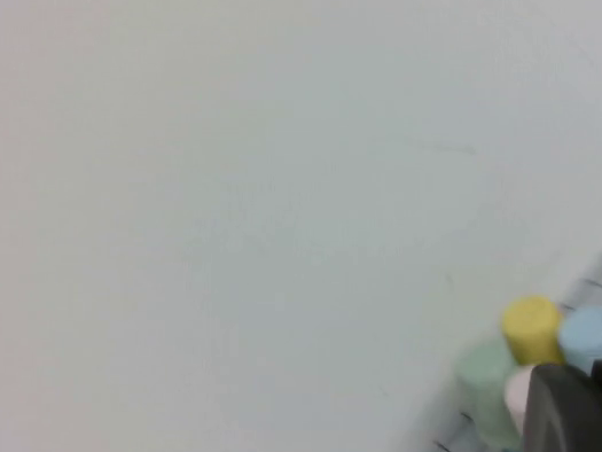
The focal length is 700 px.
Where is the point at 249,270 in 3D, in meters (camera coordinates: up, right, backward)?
(-0.040, -0.047, -0.632)

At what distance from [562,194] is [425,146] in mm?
237

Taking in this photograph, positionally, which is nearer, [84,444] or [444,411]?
[84,444]

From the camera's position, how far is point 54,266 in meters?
0.539

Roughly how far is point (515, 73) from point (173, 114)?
0.407 metres

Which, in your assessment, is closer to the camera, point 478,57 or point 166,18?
point 166,18

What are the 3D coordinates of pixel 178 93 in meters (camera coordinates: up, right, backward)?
(0.107, -0.098, -0.566)

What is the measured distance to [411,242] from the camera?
733 millimetres

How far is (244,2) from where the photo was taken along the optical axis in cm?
58.3

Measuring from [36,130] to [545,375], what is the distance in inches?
18.67

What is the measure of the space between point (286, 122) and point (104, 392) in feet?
0.911

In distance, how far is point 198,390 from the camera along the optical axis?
62.7 cm

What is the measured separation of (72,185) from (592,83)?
0.630 metres

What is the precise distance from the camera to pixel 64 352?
1.822 feet

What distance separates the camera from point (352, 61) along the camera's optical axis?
0.653 metres

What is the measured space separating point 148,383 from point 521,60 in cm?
52.2

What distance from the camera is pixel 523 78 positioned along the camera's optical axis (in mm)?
783

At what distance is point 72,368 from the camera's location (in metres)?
0.561

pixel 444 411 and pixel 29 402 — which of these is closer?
pixel 29 402

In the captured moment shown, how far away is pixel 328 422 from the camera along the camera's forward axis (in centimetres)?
71.3

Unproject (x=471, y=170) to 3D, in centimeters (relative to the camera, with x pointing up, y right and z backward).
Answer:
(6.1, 18.8, -76.4)
